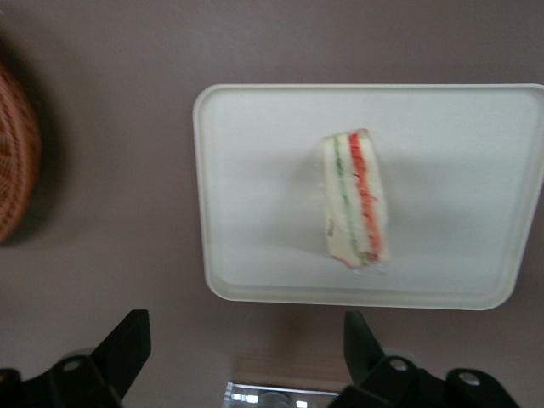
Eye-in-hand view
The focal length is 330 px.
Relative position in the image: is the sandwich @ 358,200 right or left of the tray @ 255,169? Right
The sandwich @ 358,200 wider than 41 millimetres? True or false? True
